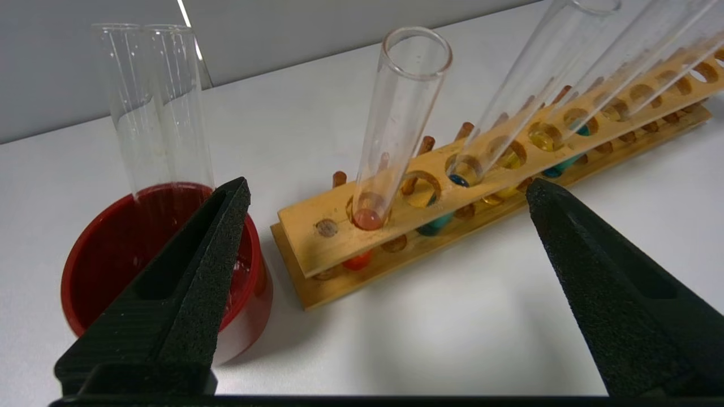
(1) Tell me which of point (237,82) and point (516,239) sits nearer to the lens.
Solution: Checking point (237,82) against point (516,239), the one with less depth is point (516,239).
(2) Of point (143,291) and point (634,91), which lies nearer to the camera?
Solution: Between point (143,291) and point (634,91), the one more in the foreground is point (143,291).
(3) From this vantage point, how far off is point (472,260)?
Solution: The distance between the lens and point (472,260) is 26.9 cm.
